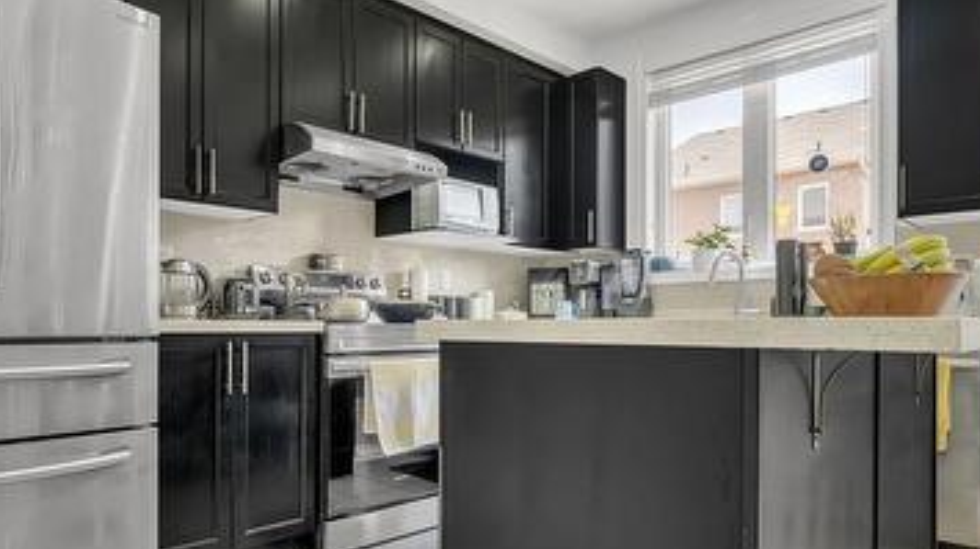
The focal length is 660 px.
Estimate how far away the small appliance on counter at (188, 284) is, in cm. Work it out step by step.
Edge pixels: (184, 258), (185, 319)
True span ≈ 25.3 cm
Apparent span = √((185 − 184)² + (319 − 258)²) = 61 px
Depth = focal length × true span ÷ apparent span = 660 × 25.3 ÷ 61 = 273.7 cm
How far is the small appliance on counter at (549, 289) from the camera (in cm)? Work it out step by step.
Edge pixels: (547, 267), (547, 317)
True span ≈ 35.1 cm
Apparent span = 317 − 267 = 50 px
Depth = focal length × true span ÷ apparent span = 660 × 35.1 ÷ 50 = 463.3 cm
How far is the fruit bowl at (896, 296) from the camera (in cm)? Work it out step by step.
Edge pixels: (812, 286), (961, 284)
True span ≈ 21.7 cm
Apparent span = √((961 − 812)² + (286 − 284)²) = 149 px
Depth = focal length × true span ÷ apparent span = 660 × 21.7 ÷ 149 = 96.1 cm
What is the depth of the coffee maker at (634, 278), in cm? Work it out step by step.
Edge pixels: (634, 248), (635, 317)
True span ≈ 38.5 cm
Apparent span = √((635 − 634)² + (317 − 248)²) = 69 px
Depth = focal length × true span ÷ apparent span = 660 × 38.5 ÷ 69 = 368.3 cm
